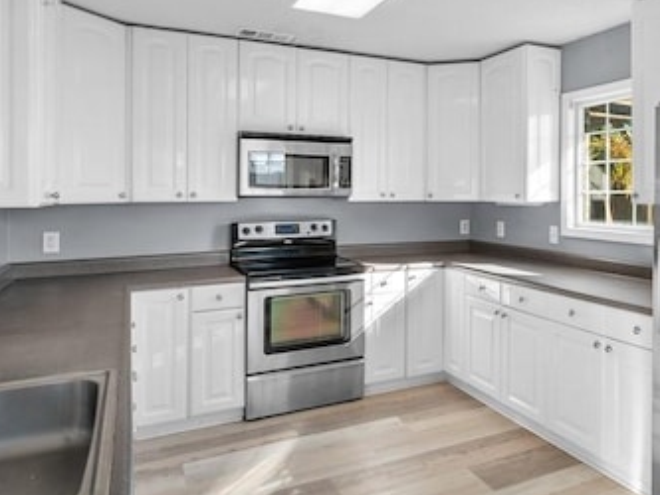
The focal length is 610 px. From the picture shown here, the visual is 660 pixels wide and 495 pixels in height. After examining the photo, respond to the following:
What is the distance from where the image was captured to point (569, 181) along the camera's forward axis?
391 cm

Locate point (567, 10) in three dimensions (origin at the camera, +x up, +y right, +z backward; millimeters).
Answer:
(1283, 1292, -3234)

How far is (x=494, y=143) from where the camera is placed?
426 cm

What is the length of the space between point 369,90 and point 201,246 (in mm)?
1591

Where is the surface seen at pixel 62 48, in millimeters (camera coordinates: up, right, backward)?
(1009, -1329, -3515)

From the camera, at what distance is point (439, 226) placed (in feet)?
16.5

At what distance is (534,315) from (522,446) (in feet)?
2.39

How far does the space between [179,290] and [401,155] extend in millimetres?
1850

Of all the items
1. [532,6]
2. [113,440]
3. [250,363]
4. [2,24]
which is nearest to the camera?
[113,440]

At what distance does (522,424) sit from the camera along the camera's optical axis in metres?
3.47

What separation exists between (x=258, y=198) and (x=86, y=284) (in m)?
1.24

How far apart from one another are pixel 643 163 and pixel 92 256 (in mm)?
3263

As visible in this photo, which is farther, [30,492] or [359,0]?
[359,0]

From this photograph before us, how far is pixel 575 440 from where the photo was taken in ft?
9.71

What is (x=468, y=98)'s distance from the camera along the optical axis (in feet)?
14.7

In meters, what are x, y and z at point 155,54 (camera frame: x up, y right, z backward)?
(1.13, -0.99, -3.94)

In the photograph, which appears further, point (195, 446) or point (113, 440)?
point (195, 446)

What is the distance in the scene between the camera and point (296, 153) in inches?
165

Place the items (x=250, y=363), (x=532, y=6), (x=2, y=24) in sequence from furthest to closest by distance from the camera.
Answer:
(x=250, y=363), (x=532, y=6), (x=2, y=24)

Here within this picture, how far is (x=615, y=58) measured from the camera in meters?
3.49

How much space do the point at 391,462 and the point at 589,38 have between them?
2.83 metres

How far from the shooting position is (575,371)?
2.97m

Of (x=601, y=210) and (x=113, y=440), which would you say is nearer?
(x=113, y=440)
